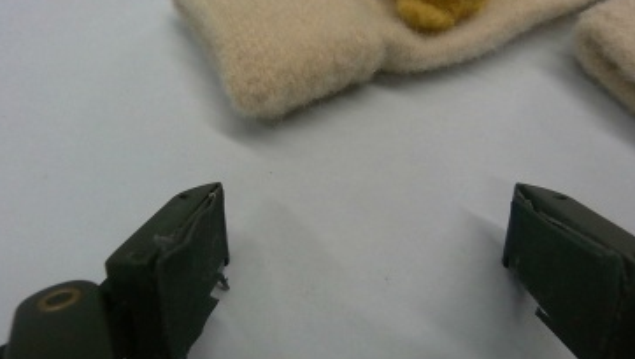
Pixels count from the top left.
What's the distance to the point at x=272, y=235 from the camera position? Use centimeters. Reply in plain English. The point at x=272, y=235 has a depth from the camera of 11.1 cm.
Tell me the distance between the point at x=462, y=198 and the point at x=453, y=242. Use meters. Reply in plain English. distance from the point at x=462, y=198 to the point at x=453, y=242 is roughly 0.015 m
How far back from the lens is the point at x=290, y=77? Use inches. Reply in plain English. The point at x=290, y=77 sits 4.5 in from the camera.
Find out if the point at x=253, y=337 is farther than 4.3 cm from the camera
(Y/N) Y
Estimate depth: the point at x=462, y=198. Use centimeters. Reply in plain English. From the viewpoint of this photo, the point at x=462, y=198 is 11.4 cm away.
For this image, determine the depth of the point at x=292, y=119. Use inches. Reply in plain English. In camera coordinates, the point at x=292, y=119 has a depth of 5.1 in.
